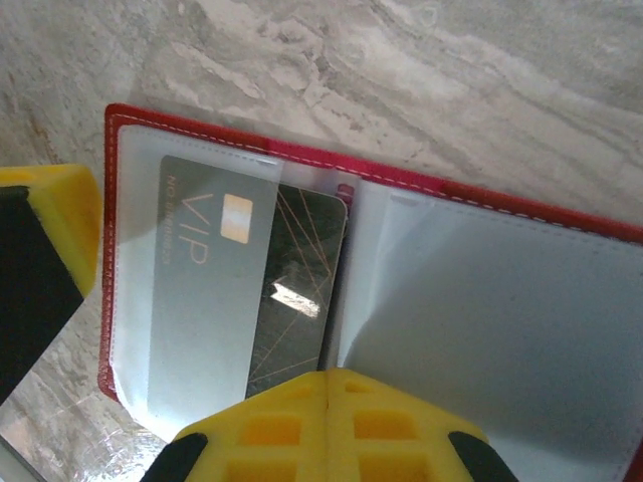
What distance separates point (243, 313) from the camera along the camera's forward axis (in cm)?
10.5

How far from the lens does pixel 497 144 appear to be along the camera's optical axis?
0.076 metres

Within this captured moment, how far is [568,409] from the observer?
0.255 feet

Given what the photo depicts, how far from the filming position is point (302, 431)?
6.6 cm

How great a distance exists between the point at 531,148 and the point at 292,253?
0.056 m

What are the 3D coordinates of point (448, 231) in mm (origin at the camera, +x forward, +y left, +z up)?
(80, -26, 2)

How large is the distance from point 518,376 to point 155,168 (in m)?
0.105

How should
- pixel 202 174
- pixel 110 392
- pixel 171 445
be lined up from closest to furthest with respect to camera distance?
1. pixel 171 445
2. pixel 202 174
3. pixel 110 392

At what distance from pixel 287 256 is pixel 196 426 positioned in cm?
4.2

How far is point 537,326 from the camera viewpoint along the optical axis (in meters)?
0.077

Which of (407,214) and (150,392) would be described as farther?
(150,392)

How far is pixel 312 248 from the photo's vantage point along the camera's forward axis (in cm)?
9.3

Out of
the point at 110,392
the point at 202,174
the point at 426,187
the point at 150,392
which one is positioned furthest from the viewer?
the point at 110,392

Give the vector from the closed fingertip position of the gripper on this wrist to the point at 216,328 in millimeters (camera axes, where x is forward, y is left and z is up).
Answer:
(16, 31, 11)

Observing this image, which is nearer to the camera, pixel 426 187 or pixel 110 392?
pixel 426 187

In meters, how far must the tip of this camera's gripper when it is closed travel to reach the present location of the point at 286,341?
0.016

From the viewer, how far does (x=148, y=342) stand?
0.123 m

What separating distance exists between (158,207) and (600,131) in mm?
106

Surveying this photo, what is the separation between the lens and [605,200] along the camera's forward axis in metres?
0.070

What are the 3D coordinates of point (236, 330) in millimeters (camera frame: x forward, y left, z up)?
(107, 23, -24)

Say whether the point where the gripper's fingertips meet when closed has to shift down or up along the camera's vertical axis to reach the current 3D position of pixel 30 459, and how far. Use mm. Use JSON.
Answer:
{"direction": "down", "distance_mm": 78}

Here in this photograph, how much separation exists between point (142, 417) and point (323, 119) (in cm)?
11.3

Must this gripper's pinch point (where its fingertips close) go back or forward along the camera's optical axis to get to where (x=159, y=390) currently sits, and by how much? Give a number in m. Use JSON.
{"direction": "forward", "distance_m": 0.031}

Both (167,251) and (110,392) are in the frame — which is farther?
(110,392)

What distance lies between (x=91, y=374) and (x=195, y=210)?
10.2 centimetres

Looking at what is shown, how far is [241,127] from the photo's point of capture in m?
0.103

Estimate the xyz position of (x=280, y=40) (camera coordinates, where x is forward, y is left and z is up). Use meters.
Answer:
(0.093, 0.010, 0.048)
